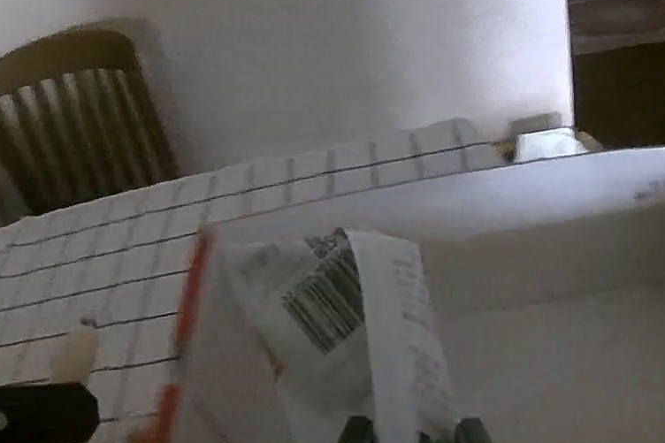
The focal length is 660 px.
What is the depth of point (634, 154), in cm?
34.9
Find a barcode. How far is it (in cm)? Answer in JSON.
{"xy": [324, 303], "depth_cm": 16.9}
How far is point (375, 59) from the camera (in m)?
1.208
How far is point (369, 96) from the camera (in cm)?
126.1
